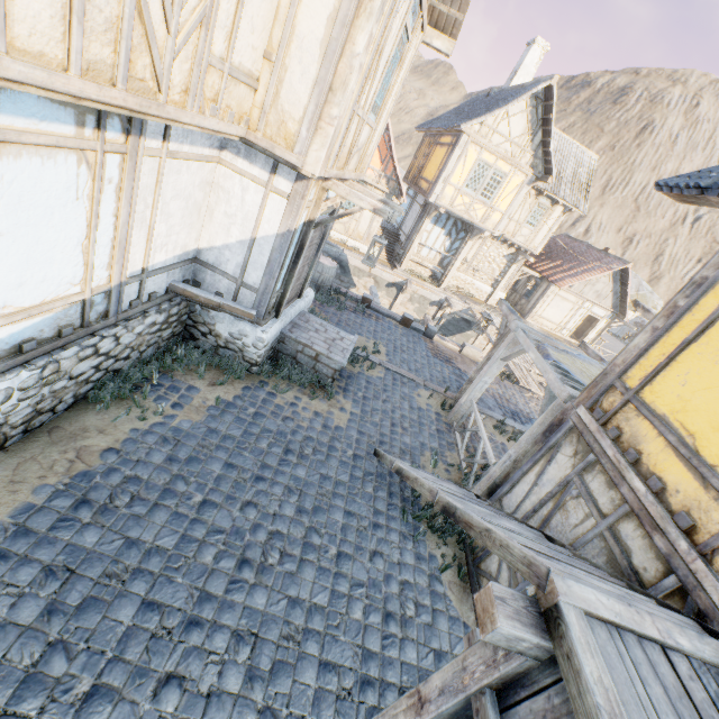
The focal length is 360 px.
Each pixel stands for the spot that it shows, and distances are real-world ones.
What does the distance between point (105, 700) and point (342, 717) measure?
2214mm

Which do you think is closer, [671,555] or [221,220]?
[671,555]

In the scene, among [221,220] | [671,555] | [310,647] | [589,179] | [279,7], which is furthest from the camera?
[589,179]

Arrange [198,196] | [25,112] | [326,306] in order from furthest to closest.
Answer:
[326,306] > [198,196] > [25,112]

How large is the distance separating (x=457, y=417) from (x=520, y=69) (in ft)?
63.1

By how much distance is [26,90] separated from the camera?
2.47m

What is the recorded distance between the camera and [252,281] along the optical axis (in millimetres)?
6734

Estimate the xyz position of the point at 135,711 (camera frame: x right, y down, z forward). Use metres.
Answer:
(-1.93, 3.04, 3.10)

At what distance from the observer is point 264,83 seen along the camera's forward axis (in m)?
4.83

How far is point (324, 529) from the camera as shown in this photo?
17.4 feet

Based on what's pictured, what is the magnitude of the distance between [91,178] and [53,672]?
4725 millimetres

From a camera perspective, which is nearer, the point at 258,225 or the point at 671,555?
the point at 671,555

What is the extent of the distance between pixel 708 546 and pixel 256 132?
684 cm

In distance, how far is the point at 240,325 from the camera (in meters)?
6.98

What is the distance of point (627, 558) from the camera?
3648mm

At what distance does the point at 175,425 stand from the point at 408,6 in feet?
24.1

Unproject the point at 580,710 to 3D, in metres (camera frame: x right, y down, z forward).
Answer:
(1.07, 1.69, 1.74)

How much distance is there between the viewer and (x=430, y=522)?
6129 millimetres

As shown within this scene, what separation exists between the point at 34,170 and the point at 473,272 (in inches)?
894

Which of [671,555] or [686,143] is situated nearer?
[671,555]

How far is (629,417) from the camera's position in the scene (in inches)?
172

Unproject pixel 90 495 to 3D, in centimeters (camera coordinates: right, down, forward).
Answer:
(-322, 163, 430)

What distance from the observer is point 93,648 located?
3297mm
